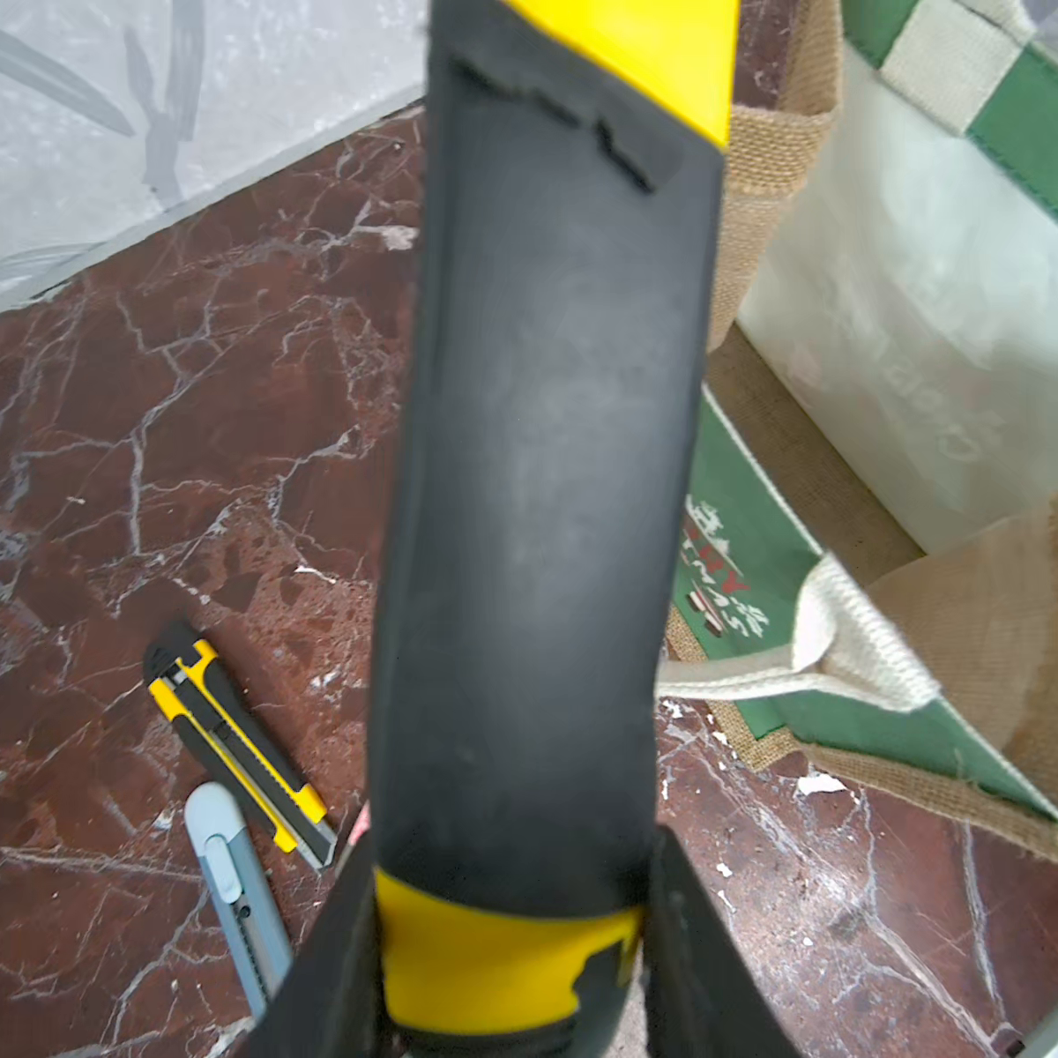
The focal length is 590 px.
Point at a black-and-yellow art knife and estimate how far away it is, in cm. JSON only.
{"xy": [196, 692], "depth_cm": 34.4}
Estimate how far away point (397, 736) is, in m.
0.07
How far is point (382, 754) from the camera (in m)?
0.07
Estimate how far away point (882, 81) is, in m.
0.23
